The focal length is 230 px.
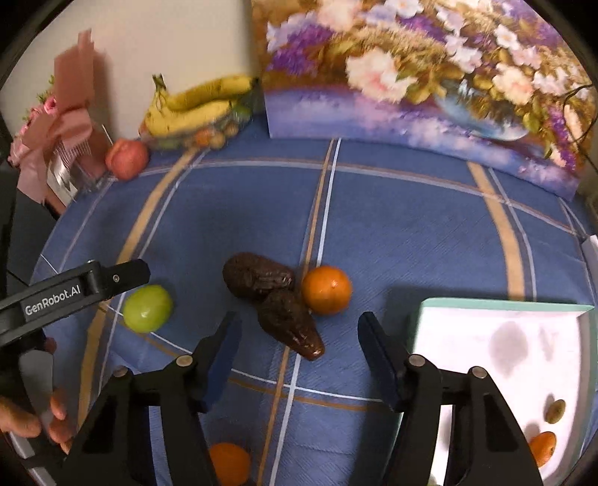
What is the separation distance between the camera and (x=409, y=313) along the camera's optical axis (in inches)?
6.18

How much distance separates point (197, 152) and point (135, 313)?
0.264 m

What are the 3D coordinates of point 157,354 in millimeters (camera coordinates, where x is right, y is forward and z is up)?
(-124, 161, -86)

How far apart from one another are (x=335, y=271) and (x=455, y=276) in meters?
0.108

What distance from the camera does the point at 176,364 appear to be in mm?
70

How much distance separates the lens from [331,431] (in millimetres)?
123

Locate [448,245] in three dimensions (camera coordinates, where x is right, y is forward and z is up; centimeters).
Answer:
(13.6, 17.6, 1.0)

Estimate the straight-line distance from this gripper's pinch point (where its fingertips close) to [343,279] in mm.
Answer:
45

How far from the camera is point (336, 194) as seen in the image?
0.220m

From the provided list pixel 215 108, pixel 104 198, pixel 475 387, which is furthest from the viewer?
pixel 104 198

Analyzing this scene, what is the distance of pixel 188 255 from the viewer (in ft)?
0.681

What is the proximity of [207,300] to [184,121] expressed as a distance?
0.262 meters

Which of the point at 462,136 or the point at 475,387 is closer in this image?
the point at 475,387

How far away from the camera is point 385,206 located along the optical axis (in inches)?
8.13

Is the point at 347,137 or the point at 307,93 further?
the point at 347,137

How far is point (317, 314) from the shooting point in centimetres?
16.7

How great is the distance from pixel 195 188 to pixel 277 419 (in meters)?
0.261

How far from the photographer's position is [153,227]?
236 millimetres

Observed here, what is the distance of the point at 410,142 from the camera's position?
0.821ft

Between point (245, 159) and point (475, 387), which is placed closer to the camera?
point (475, 387)

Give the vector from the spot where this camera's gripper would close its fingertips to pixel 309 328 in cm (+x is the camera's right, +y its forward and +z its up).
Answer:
(0.6, 1.7, -1.1)

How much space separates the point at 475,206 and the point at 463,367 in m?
0.170

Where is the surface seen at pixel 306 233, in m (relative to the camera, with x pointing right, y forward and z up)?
(0.007, 0.201, 0.021)

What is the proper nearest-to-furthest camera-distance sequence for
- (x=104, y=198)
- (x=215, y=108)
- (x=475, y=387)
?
(x=475, y=387) < (x=215, y=108) < (x=104, y=198)

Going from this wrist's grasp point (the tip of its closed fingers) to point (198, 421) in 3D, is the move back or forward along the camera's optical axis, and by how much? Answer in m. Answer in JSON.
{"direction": "back", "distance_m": 0.078}

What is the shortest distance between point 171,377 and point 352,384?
12.1 centimetres

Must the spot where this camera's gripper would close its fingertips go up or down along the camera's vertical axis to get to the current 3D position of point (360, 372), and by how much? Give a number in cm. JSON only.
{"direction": "down", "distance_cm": 4.5}
